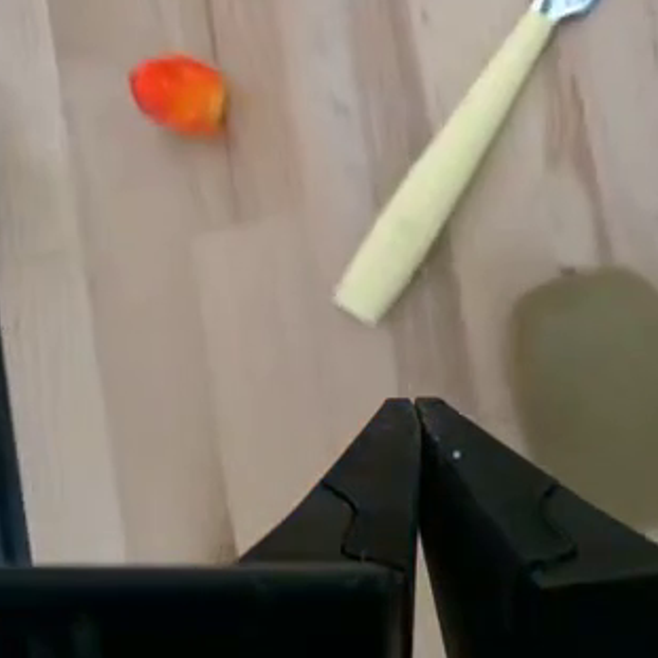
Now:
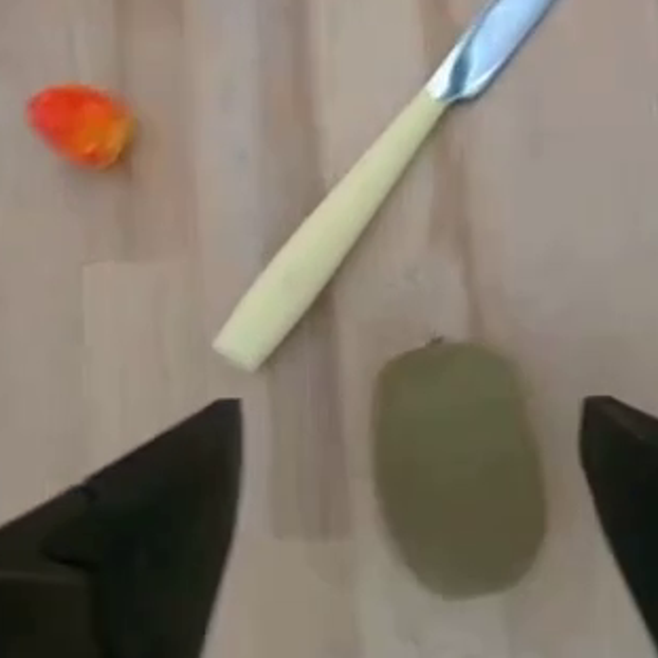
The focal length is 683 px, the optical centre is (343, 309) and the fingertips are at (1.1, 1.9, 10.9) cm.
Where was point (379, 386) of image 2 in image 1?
[511, 325]
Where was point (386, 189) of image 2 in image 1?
[497, 120]
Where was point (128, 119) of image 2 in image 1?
[223, 84]
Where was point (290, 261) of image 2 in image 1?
[404, 206]
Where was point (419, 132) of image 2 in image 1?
[529, 55]
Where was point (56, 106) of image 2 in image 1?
[154, 78]
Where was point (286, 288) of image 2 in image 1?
[403, 235]
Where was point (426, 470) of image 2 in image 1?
[579, 403]
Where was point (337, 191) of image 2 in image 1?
[446, 129]
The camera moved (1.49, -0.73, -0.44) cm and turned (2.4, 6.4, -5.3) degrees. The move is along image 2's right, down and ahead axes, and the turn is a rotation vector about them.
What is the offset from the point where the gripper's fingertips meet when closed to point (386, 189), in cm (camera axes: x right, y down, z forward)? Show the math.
Same point in image 1: (497, 120)
Lens distortion: small
Corrected for the turn = (497, 120) rotated by (-2.4, -6.4, 5.3) degrees = (432, 165)
Shift in x = 432 - 386 = 46 px
Pixels from centre = 432 - 343 = 89 px
Depth = (focal length · move right - pixels from centre · move ahead) / shift = (683 · 1.49 - 89 · (-0.44)) / 46 = (1017.67 - (-39.16)) / 46 = 1056.83 / 46 = 23.0 cm
Right of the camera = (x - centre x) · depth / focal length = (386 - 343) · 23.0 / 683 = 1.4 cm
Down from the camera = (y - centre y) · depth / focal length = (189 - 309) · 23.0 / 683 = -4.0 cm
From the fingertips = (right, down, depth) - fingertips = (1.4, -4.0, 23.0) - (1.1, 1.9, 10.9) = (0.3, -5.9, 12.1) cm
Between the fingers? no
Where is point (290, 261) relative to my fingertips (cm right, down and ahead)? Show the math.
Same point in image 1: (404, 206)
Lens distortion: small
Corrected for the turn = (404, 206) rotated by (-2.4, -6.4, 5.3) degrees = (335, 238)
Shift in x = 335 - 290 = 45 px
Pixels from centre = 335 - 343 = -8 px
Depth = (focal length · move right - pixels from centre · move ahead) / shift = (683 · 1.49 - (-8) · (-0.44)) / 45 = (1017.67 - 3.52) / 45 = 1014.15 / 45 = 22.5 cm
Right of the camera = (x - centre x) · depth / focal length = (290 - 343) · 22.5 / 683 = -1.7 cm
Down from the camera = (y - centre y) · depth / focal length = (261 - 309) · 22.5 / 683 = -1.6 cm
From the fingertips = (right, down, depth) - fingertips = (-1.7, -1.6, 22.5) - (1.1, 1.9, 10.9) = (-2.8, -3.5, 11.6) cm
Between the fingers? no
